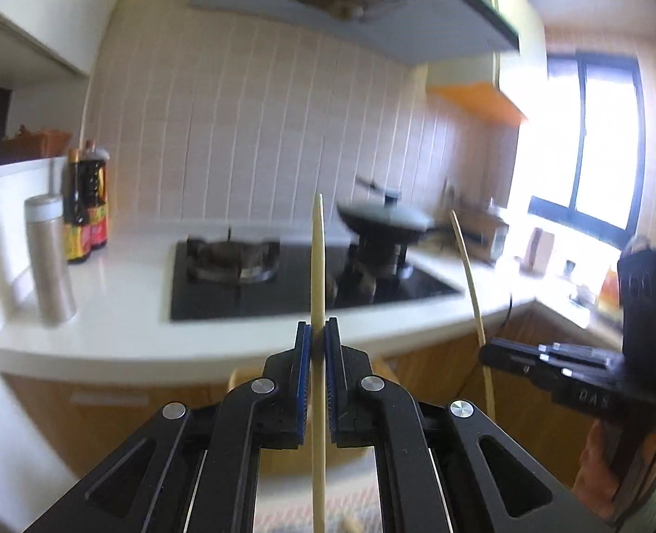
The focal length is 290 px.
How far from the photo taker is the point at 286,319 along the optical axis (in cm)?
47.8

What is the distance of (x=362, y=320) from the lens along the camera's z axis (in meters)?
0.521

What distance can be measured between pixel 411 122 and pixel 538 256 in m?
0.841

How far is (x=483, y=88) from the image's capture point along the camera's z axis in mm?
789

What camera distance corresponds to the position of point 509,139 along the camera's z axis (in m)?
1.167

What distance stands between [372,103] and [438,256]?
642 millimetres

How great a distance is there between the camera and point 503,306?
0.693m

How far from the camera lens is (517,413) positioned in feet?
2.724

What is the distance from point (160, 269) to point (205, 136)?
0.437m

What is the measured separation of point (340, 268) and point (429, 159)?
73.3 cm

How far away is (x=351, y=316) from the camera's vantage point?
531mm

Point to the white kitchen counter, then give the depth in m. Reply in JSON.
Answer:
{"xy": [134, 337], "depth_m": 0.336}

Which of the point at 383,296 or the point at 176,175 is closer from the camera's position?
the point at 383,296

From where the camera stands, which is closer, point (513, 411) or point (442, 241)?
point (513, 411)

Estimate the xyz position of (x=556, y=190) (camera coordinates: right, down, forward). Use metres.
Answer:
(1.275, -0.407, 1.166)

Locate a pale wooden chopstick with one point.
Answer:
[318, 258]

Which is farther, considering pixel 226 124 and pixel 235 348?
pixel 226 124

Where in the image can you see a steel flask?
(50, 258)

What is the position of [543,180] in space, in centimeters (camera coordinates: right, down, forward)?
(123.6, -48.1, 123.5)

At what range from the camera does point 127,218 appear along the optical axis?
712 mm
